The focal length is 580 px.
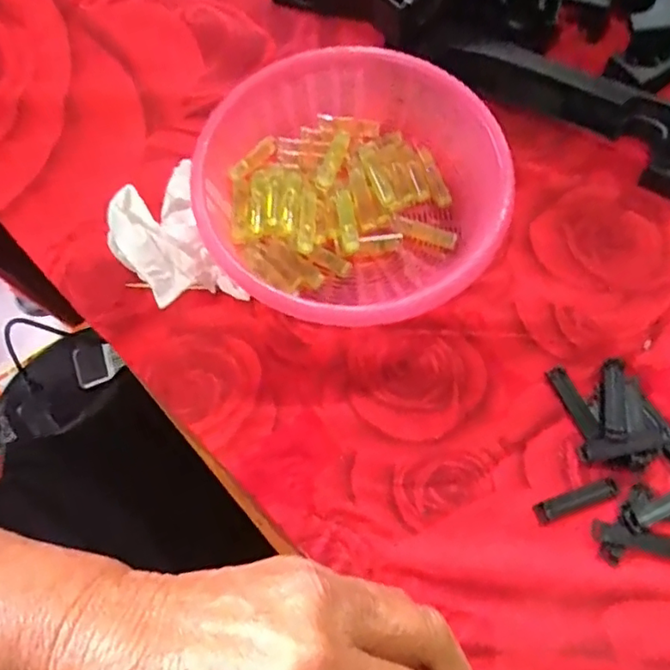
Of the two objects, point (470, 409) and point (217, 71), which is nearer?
point (470, 409)

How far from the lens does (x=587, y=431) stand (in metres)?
0.31

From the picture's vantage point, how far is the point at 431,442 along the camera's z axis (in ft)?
1.02

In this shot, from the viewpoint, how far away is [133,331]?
1.080 ft

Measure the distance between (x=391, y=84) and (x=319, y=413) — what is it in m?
0.20

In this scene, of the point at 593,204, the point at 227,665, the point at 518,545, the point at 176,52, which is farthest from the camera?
the point at 176,52

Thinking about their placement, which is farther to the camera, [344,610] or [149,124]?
[149,124]

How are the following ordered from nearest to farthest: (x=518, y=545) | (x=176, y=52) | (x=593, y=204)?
(x=518, y=545) < (x=593, y=204) < (x=176, y=52)

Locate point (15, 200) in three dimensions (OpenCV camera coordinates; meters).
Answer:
(-0.198, -0.084, 0.360)

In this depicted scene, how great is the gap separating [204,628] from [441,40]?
0.36 meters

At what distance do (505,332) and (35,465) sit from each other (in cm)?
33.0

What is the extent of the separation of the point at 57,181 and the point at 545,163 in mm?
313

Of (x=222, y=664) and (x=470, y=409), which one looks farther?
(x=470, y=409)

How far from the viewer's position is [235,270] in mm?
293

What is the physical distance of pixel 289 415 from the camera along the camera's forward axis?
316 millimetres

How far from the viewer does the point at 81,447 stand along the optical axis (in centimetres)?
41.6

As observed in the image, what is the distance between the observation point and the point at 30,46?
1.287 feet

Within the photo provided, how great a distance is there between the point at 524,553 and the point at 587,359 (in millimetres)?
112

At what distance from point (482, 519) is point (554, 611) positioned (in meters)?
0.05

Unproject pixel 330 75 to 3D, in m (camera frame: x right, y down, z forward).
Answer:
(-0.003, -0.157, 0.350)

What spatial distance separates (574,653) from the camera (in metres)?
0.27

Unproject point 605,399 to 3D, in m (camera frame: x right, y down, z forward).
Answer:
(0.145, 0.035, 0.311)

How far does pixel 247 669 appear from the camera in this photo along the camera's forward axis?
180mm
